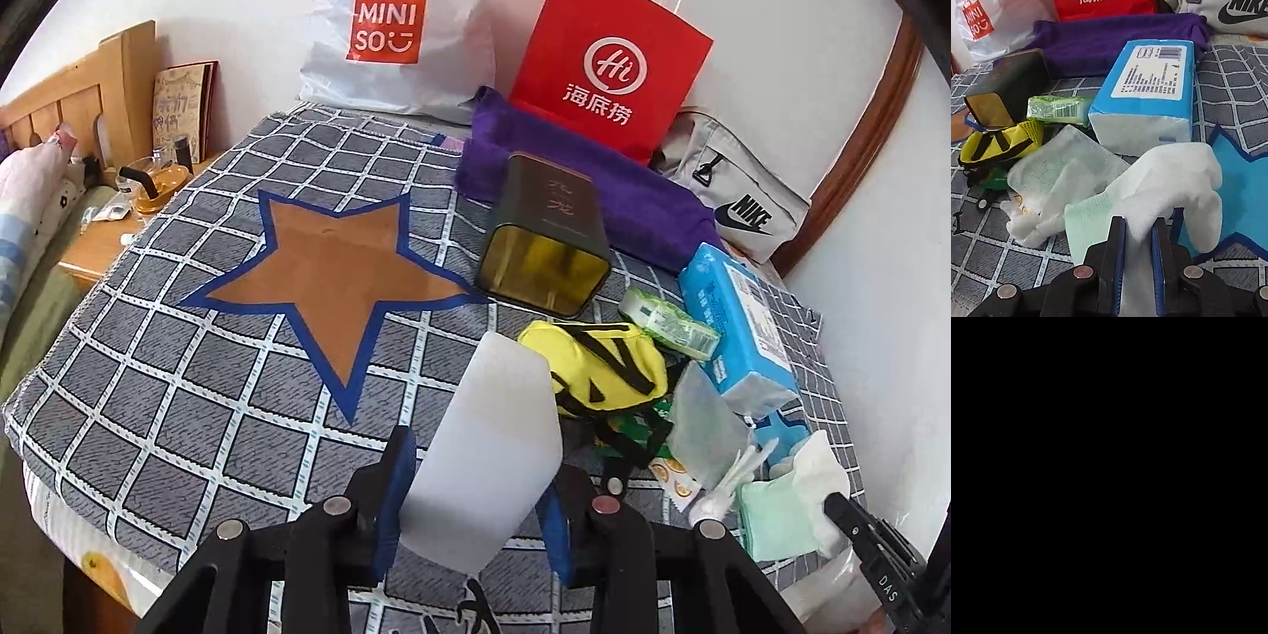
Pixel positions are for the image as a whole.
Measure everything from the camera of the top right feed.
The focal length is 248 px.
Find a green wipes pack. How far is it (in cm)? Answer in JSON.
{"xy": [1056, 106], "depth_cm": 25.3}
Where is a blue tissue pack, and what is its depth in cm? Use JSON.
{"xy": [1149, 89], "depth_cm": 22.1}
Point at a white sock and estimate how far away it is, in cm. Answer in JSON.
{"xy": [1173, 185], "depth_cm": 13.3}
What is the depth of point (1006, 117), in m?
0.30
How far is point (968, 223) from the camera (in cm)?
21.1
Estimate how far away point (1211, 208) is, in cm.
14.3
